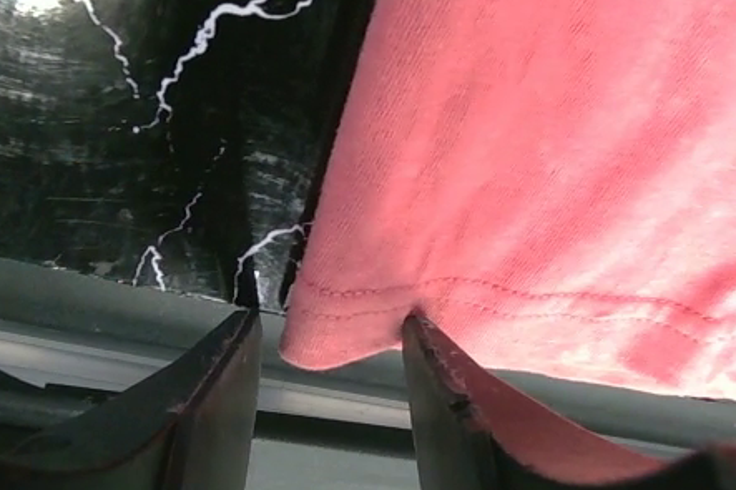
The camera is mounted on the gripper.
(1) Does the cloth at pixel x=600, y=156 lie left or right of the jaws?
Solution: Right
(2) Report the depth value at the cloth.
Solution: 125 mm
